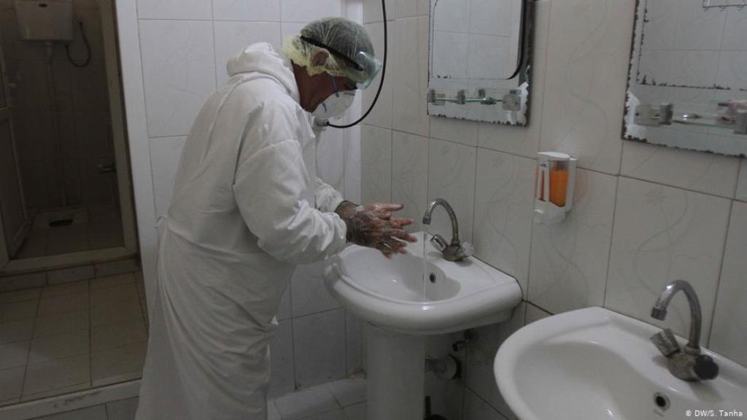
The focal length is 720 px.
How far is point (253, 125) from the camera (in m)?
1.691
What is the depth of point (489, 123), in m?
1.967
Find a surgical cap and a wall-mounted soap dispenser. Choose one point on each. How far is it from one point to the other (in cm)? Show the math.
Surgical cap: at (338, 47), depth ≈ 184.8 cm
Wall-mounted soap dispenser: at (554, 187), depth ≈ 169.8 cm
Gap in the image plane ≈ 62.6 cm
Depth gap = 184.8 - 169.8 = 15.0 cm
Straight-line distance = √(gap in the image plane² + depth gap²) = √(62.6² + 15.0²) = 64.4 cm
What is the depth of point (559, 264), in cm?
179.3
